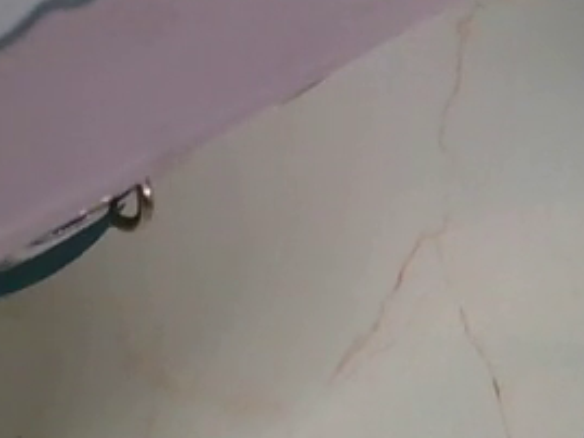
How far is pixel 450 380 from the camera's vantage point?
0.176 metres

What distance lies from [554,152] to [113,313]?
0.122 metres

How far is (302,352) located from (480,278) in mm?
51

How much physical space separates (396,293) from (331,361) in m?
0.021

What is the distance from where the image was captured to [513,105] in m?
0.201

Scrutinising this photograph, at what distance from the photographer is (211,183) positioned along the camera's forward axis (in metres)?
0.143

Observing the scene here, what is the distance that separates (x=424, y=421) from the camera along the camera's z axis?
0.170 m

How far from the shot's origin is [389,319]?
167 mm

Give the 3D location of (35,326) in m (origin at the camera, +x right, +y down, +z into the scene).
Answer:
(-0.036, 0.015, 0.119)

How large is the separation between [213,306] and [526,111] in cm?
9.9

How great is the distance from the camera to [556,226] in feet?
0.677

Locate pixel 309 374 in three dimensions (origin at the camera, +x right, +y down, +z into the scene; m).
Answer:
(0.002, 0.026, 0.153)

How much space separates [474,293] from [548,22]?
73mm

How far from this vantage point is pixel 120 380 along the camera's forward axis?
128mm

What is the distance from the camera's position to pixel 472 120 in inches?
7.49

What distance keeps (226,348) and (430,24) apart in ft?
0.281

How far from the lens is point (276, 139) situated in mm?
153

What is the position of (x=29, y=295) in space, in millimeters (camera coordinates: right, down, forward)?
(-37, 11, 119)
